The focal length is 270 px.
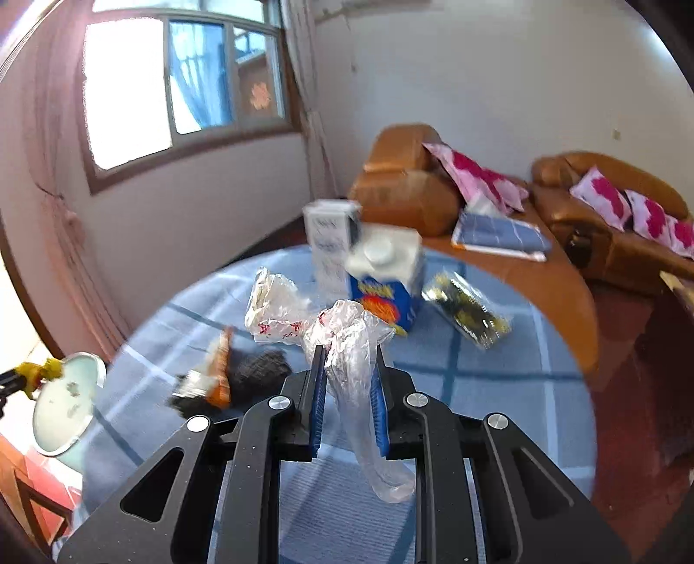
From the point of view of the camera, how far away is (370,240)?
28.6 cm

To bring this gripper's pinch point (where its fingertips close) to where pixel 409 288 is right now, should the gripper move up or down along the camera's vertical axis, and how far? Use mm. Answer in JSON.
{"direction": "up", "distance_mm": 33}

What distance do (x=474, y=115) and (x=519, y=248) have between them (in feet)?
5.498

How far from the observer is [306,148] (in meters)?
2.240

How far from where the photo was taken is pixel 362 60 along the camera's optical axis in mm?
1826

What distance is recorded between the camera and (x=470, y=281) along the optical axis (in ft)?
1.151

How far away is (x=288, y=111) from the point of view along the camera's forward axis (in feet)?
6.530

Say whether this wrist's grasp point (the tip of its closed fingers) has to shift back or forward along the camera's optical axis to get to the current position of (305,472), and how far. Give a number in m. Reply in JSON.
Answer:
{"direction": "forward", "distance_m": 0.045}

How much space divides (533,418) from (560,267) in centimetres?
87.0

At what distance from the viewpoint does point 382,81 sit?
74.54 inches

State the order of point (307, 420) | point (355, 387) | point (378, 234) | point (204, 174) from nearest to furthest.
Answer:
1. point (307, 420)
2. point (355, 387)
3. point (378, 234)
4. point (204, 174)

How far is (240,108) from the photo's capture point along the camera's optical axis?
1551 millimetres

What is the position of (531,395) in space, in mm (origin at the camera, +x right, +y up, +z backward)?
(177, -104, -192)

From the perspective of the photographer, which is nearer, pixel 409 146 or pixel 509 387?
pixel 509 387

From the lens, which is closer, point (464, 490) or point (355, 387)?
point (464, 490)

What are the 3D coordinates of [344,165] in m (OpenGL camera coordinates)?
(0.006, 1.171, -2.444)

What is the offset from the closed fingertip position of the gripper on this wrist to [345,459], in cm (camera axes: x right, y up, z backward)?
(0.1, -10.4, -5.3)

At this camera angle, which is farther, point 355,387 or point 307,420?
point 355,387

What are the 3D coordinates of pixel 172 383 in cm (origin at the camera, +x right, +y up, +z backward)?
(-20.0, -11.6, -25.2)

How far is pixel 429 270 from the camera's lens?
387mm

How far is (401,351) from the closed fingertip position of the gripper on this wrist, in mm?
163

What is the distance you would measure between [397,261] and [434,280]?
109 millimetres

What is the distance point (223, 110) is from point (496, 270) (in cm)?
188.9

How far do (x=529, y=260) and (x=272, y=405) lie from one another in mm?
1011

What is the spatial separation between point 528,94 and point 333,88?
1793 millimetres

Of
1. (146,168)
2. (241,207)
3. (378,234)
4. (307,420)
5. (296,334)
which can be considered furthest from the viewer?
(241,207)

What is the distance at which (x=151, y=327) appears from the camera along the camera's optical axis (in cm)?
33.1
